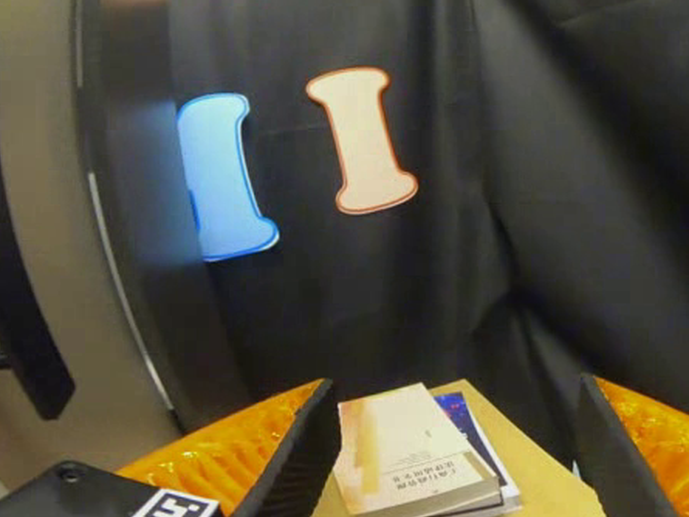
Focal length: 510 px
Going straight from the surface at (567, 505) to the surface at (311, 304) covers 58.9 cm.
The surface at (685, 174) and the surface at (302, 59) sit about 73.9 cm from each other.
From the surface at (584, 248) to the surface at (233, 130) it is 66.3 cm.
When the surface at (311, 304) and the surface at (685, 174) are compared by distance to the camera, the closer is the surface at (685, 174).
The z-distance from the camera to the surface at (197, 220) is 80.2 cm.
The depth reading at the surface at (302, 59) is 90.4 cm.
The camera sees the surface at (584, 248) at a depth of 79.7 cm.
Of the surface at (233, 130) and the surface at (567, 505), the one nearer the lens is the surface at (567, 505).
